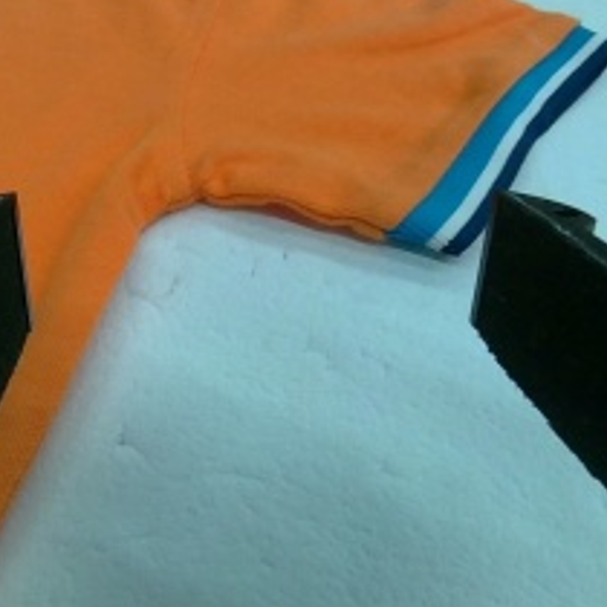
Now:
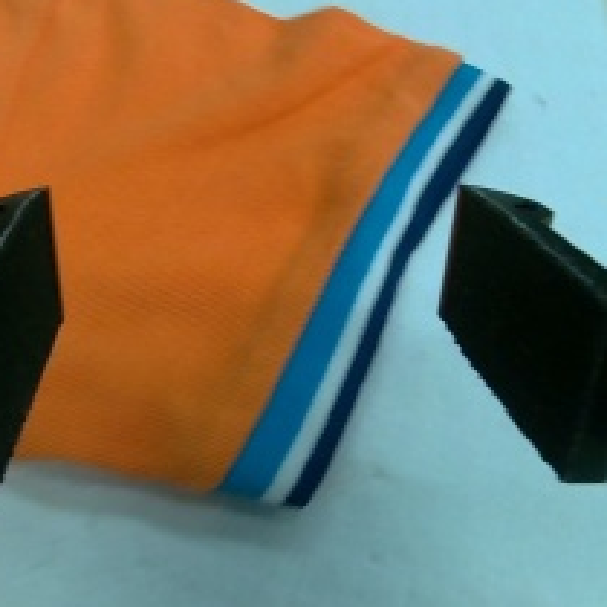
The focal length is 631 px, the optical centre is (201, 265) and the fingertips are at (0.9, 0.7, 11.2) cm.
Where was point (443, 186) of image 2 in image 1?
[563, 101]
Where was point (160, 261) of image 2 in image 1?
[337, 111]
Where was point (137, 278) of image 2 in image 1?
[319, 118]
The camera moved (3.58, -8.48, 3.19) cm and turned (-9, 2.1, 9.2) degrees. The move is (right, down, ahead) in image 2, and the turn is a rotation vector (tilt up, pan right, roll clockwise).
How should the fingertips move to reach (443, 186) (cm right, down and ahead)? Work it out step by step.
In image 1: (563, 101)
Lens distortion: small
Without the rotation = (563, 101) rotated by (9, -2.1, -9.2) degrees = (514, -63)
Shift in y = -63 - 186 = -249 px
Pixels from centre = -63 - 265 = -328 px
Depth = (focal length × move down - pixels from centre × move ahead) / shift = (631 × (-8.48) - (-328) × 3.19) / (-249) = (-5350.88 - (-1046.32)) / (-249) = -4304.56 / (-249) = 17.3 cm
Right of the camera = (x - centre x) × depth / focal length = (443 - 201) × 17.3 / 631 = 6.6 cm
Down from the camera = (y - centre y) × depth / focal length = (186 - 265) × 17.3 / 631 = -2.2 cm
From the fingertips = (right, down, depth) - fingertips = (6.6, -2.2, 17.3) - (0.9, 0.7, 11.2) = (5.7, -2.9, 6.1) cm
Would closing now pinch that exact spot? no
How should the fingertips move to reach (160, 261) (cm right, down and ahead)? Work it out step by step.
In image 1: (337, 111)
Lens distortion: small
Without the rotation = (337, 111) rotated by (9, -2.1, -9.2) degrees = (284, -17)
Shift in y = -17 - 261 = -278 px
Pixels from centre = -17 - 265 = -282 px
Depth = (focal length × move down - pixels from centre × move ahead) / shift = (631 × (-8.48) - (-282) × 3.19) / (-278) = (-5350.88 - (-899.58)) / (-278) = -4451.3 / (-278) = 16.0 cm
Right of the camera = (x - centre x) × depth / focal length = (160 - 201) × 16.0 / 631 = -1.0 cm
Down from the camera = (y - centre y) × depth / focal length = (261 - 265) × 16.0 / 631 = -0.1 cm
From the fingertips = (right, down, depth) - fingertips = (-1.0, -0.1, 16.0) - (0.9, 0.7, 11.2) = (-1.9, -0.8, 4.8) cm
Would closing now pinch that exact spot? no
